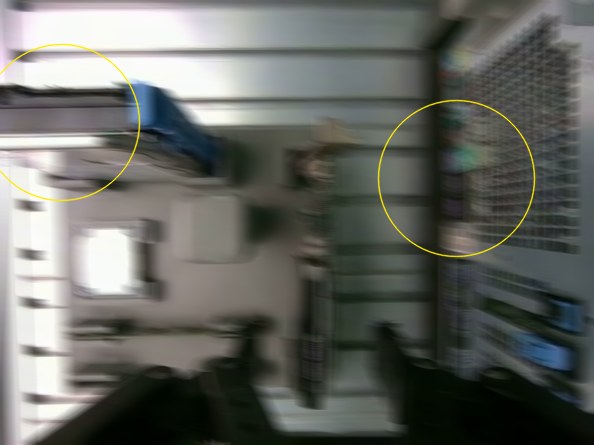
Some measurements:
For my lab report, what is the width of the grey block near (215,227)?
1.1 inches

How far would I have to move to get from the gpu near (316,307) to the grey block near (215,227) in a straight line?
3.7 inches

